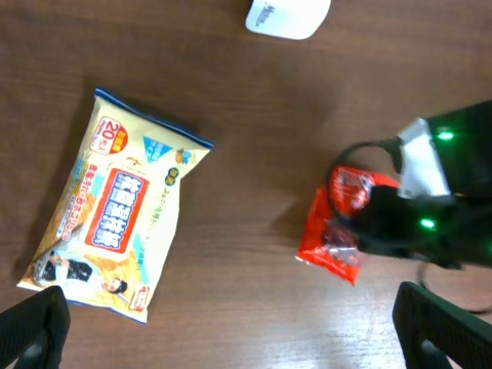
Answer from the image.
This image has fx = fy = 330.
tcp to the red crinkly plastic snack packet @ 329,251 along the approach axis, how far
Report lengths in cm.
25.3 centimetres.
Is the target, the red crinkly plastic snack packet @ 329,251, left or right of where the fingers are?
Right.
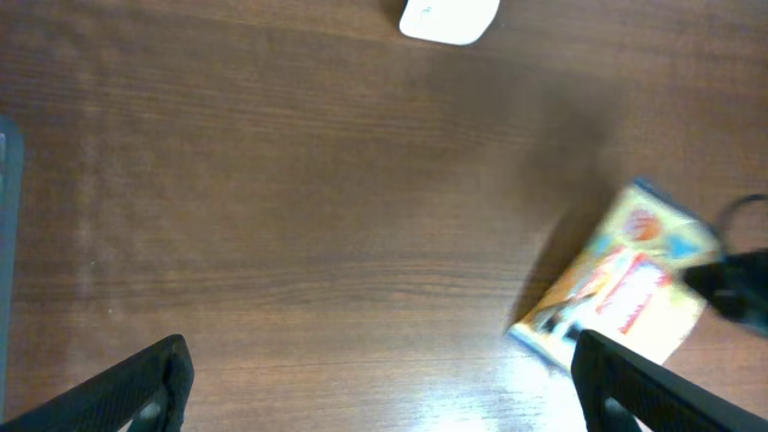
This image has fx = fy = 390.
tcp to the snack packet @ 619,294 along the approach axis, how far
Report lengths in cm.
26.8 centimetres.
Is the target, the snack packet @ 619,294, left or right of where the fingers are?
Right.
